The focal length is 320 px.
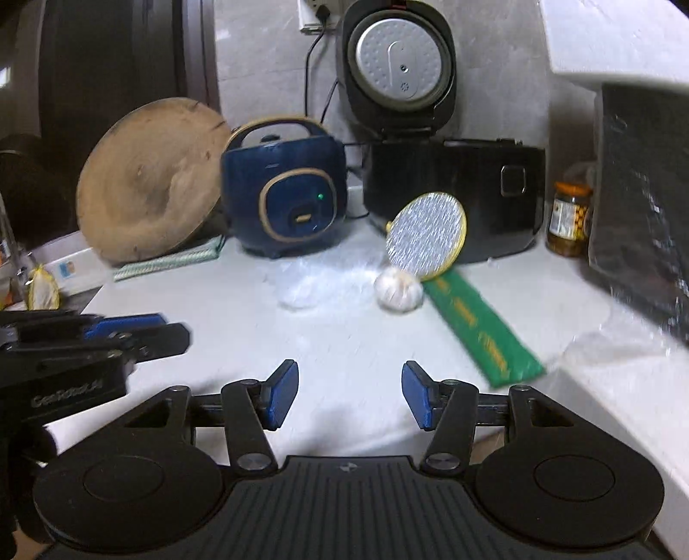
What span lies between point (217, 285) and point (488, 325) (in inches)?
14.16

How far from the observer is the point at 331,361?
270mm

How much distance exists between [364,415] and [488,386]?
98mm

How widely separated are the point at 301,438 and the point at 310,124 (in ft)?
1.556

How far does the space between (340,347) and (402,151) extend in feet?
0.897

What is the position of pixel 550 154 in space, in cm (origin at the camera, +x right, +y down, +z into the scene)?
(37.3, -25.0, 46.0)

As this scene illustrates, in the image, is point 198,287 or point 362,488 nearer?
point 362,488

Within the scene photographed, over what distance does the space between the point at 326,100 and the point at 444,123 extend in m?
0.254

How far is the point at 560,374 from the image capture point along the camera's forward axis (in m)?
0.222

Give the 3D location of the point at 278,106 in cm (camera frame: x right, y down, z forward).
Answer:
(-14.0, -38.1, 57.1)

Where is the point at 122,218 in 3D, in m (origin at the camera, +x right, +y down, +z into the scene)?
(-0.449, -0.146, 0.515)

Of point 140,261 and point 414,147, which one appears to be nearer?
point 414,147

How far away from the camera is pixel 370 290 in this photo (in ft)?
1.242

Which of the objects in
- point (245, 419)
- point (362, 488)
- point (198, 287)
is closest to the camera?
point (362, 488)

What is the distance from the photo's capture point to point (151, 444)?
0.053 metres

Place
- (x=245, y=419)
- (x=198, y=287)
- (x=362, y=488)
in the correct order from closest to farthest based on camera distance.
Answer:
(x=362, y=488) < (x=245, y=419) < (x=198, y=287)

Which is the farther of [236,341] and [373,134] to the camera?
[373,134]

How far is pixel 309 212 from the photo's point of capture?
0.448m

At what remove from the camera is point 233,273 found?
1.535 ft

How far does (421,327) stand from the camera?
0.994 feet

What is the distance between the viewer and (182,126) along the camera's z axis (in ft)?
1.637

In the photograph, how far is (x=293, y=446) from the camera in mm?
189

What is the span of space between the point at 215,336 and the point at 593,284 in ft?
1.549
